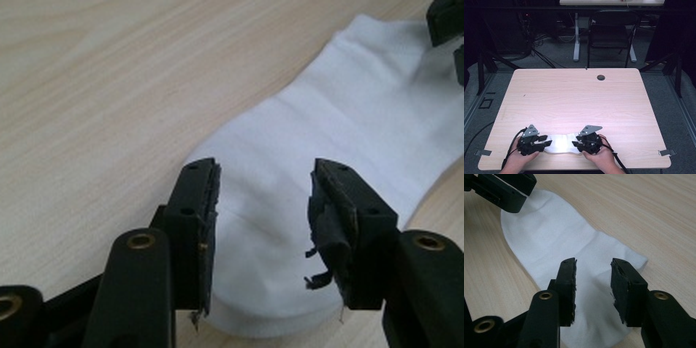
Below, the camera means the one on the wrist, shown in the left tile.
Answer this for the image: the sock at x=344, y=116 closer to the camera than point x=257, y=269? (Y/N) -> N
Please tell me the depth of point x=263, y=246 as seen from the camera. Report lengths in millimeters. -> 129
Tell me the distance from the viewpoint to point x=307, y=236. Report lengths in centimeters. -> 12.5
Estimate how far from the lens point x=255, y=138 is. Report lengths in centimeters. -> 15.1
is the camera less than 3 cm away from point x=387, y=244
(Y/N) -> N
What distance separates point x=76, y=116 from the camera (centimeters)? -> 15.3
